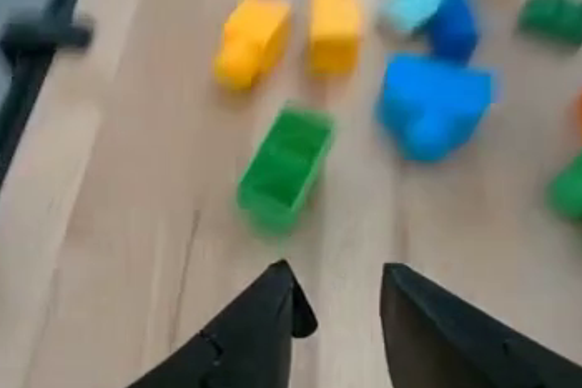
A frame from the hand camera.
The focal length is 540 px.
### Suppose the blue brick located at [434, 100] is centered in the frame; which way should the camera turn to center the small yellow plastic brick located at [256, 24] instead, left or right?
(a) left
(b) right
a

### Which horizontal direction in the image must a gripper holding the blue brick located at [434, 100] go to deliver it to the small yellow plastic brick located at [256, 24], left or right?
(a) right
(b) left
b

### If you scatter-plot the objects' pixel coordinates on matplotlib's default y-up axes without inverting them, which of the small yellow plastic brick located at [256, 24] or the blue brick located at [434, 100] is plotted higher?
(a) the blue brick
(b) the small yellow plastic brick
a

